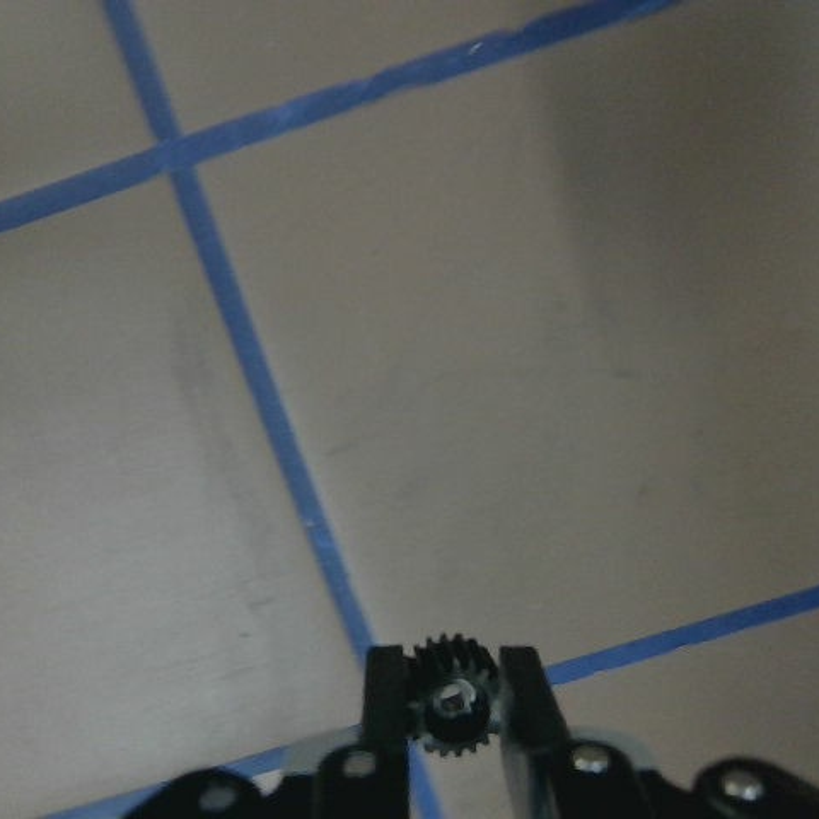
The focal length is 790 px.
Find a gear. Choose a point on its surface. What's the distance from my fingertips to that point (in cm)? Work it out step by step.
Where the fingertips would meet: at (450, 695), depth ~ 16.0 cm
Gear: at (451, 669), depth ~ 15.4 cm
Forward = object depth - fingertip depth = 15.4 - 16.0 = -0.6 cm
Right of the fingertips ~ 0.0 cm
Down from the fingertips ~ -0.7 cm
Total distance = sqrt(forward**2 + right**2 + down**2) = sqrt((-0.6)**2 + 0.0**2 + (-0.7)**2) = 0.9 cm
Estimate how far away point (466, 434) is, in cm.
29.4
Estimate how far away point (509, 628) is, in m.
0.32
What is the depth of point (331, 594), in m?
0.31
